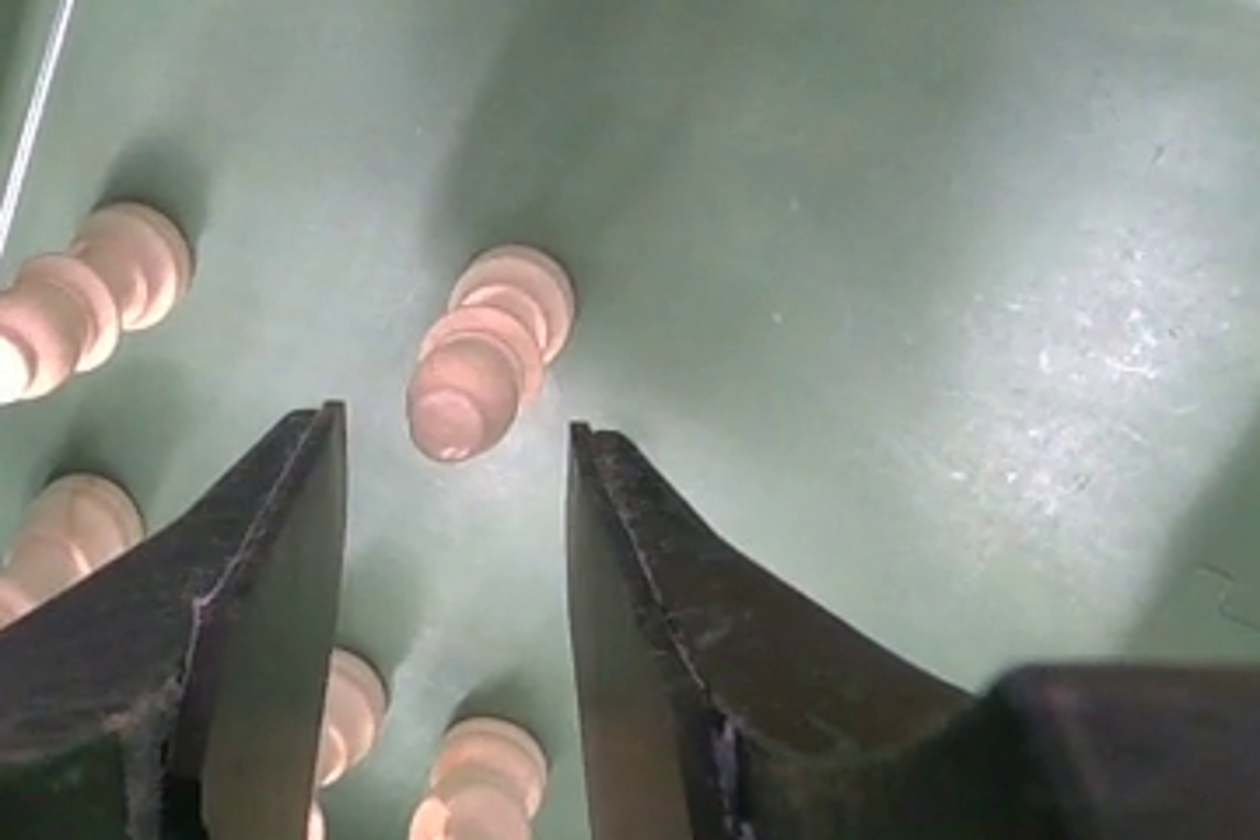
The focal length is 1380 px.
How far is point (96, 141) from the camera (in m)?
0.185
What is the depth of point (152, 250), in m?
0.180
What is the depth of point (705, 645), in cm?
8.4
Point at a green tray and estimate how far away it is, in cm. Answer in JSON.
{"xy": [1072, 222], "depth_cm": 16.5}
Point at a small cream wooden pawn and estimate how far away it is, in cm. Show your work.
Pixel: (54, 323)
Edges: (35, 260), (106, 356)
Apparent size = √((106 - 35)² + (356 - 260)²) = 119 px
Actual size ≈ 1.4 cm
Depth = focal length · actual size / apparent size = 1380 · 1.4 / 119 = 16.2 cm
